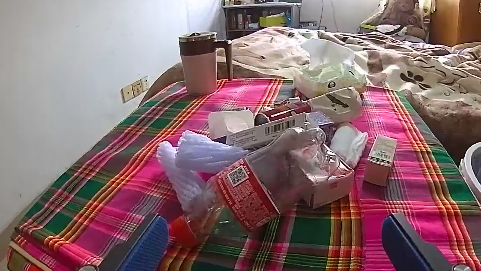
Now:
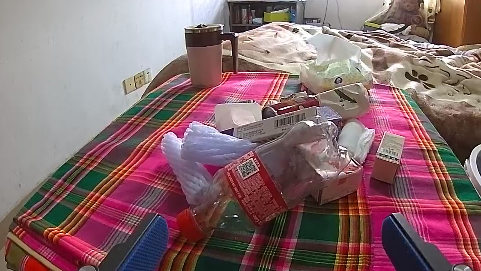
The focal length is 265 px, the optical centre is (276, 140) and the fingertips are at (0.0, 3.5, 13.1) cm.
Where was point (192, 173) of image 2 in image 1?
[187, 181]
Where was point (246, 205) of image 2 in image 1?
[237, 211]
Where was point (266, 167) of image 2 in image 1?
[256, 174]
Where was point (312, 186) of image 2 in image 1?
[303, 191]
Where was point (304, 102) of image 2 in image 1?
[296, 107]
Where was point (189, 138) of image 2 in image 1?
[183, 146]
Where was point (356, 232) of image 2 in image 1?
[348, 236]
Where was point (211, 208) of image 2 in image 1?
[205, 215]
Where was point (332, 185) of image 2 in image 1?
[323, 190]
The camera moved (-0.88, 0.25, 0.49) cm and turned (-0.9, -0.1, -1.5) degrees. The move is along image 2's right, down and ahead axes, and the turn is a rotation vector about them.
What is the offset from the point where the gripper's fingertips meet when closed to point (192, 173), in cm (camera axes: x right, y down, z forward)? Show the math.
Match in image 1: (187, 181)
Lens distortion: small
Corrected for the turn = (187, 181) rotated by (0.9, 0.1, 1.5) degrees = (187, 174)
Disparity in x = 187 - 192 = -5 px, too small to triangulate
Depth ≈ 25.5 cm
Right of the camera ≈ -8.4 cm
Down from the camera ≈ 3.3 cm
Offset = (right, down, depth) - fingertips = (-8.4, 3.3, 25.5) - (0.0, 3.5, 13.1) = (-8.4, -0.2, 12.4) cm
Would the fingertips close on that exact spot? no
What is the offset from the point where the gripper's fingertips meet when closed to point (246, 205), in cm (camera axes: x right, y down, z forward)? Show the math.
Match in image 1: (237, 211)
Lens distortion: too large to triangulate
Depth ≈ 19.5 cm
Right of the camera = (x - centre x) * depth / focal length = (246 - 276) * 19.5 / 265 = -2.2 cm
Down from the camera = (y - centre y) * depth / focal length = (205 - 140) * 19.5 / 265 = 4.8 cm
Offset = (right, down, depth) - fingertips = (-2.2, 4.8, 19.5) - (0.0, 3.5, 13.1) = (-2.2, 1.3, 6.4) cm
Would the fingertips close on that exact spot? no
